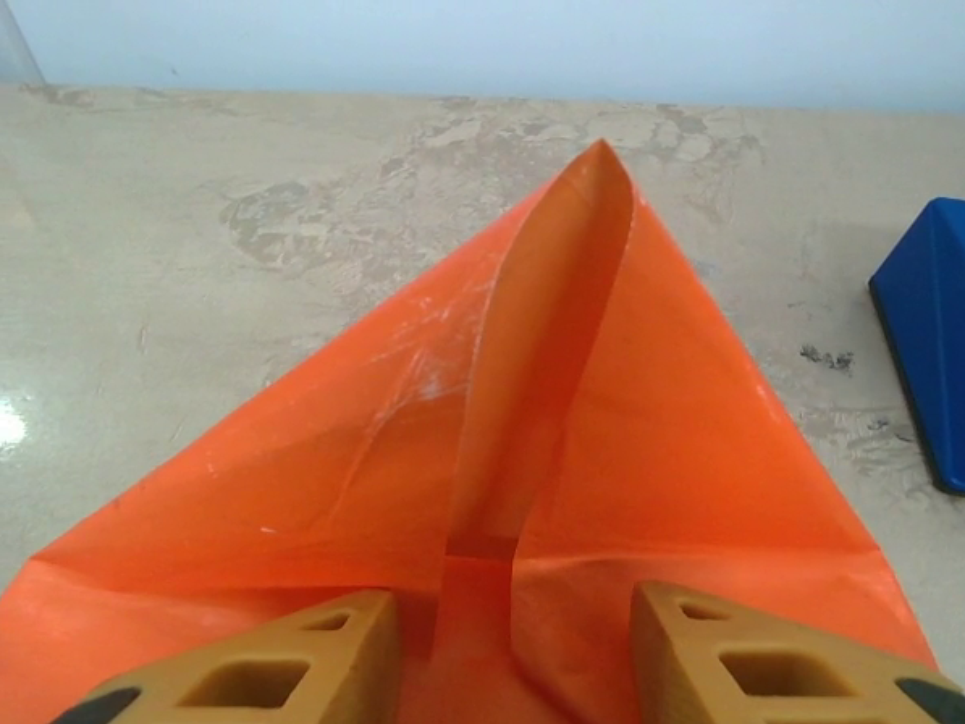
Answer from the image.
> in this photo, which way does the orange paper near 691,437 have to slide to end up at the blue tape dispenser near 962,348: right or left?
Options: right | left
right
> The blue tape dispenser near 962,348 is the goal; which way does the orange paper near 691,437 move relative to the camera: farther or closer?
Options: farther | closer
farther
